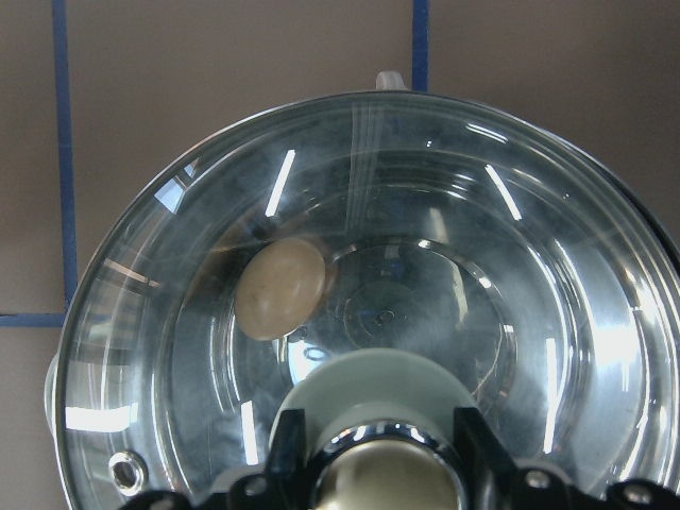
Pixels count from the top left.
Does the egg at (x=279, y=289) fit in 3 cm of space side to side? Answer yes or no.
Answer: No
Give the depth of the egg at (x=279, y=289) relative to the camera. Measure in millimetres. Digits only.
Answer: 260
